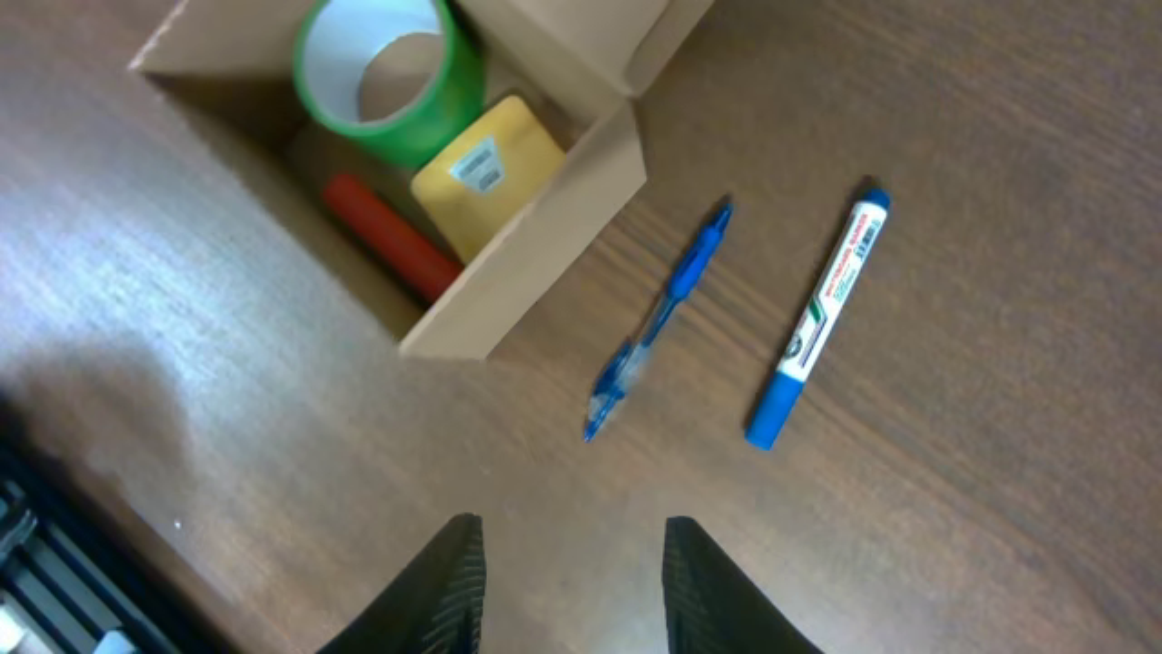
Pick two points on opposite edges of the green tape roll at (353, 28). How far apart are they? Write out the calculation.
True size ≈ 9.6 cm
Edges: (296, 84), (483, 84)
Size in pixels = 483 − 296 = 187 px
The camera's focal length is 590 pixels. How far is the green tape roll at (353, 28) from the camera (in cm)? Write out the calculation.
Depth = focal length × true size ÷ size in pixels = 590 × 9.6 ÷ 187 = 30.3 cm
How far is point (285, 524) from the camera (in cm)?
34.8
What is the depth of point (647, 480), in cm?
31.1
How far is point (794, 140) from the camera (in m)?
0.31
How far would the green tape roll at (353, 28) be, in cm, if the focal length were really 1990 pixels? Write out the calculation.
Depth = focal length × true size ÷ size in pixels = 1990 × 9.6 ÷ 187 = 102.2 cm
